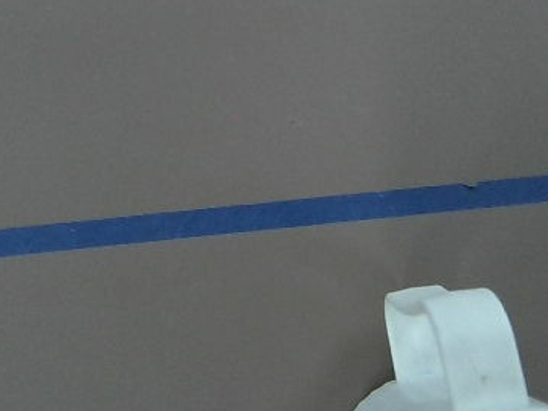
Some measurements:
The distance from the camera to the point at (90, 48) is 26.4 cm.
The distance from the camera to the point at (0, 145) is 26.0 cm.
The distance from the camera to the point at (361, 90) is 26.5 cm.
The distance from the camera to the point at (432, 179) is 26.2 cm.
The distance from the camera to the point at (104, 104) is 26.2 cm.
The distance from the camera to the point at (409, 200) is 26.1 cm.
